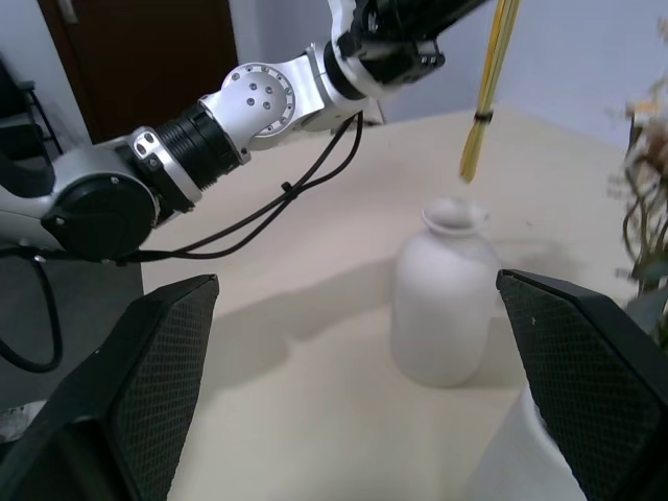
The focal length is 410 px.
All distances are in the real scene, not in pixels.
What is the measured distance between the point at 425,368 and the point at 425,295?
0.068 metres

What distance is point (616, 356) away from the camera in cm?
6.3

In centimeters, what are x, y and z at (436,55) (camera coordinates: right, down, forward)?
(7.1, -12.5, 26.6)

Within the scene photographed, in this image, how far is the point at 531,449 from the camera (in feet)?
0.511

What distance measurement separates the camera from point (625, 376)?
0.199 ft

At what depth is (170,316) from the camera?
0.074m

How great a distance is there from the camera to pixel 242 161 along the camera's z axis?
0.975 ft

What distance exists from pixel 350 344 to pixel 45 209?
0.799 ft

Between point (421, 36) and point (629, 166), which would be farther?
point (421, 36)

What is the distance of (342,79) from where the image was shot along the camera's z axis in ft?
0.919

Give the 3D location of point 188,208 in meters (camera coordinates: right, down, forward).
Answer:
(-0.097, -0.029, 0.291)

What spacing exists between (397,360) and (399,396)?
29 millimetres

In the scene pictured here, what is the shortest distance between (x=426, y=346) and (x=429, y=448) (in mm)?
69

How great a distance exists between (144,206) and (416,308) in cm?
19.2

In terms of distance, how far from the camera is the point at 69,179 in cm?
23.8

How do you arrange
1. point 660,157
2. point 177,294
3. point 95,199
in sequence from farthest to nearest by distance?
point 95,199
point 660,157
point 177,294

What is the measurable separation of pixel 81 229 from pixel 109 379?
0.215 m

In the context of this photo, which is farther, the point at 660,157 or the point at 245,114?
the point at 245,114

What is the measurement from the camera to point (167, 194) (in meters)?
0.276

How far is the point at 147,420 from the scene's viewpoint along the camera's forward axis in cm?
6.4

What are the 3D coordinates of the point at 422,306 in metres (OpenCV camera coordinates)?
(0.066, 0.040, 0.286)

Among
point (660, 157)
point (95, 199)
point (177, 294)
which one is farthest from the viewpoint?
point (95, 199)
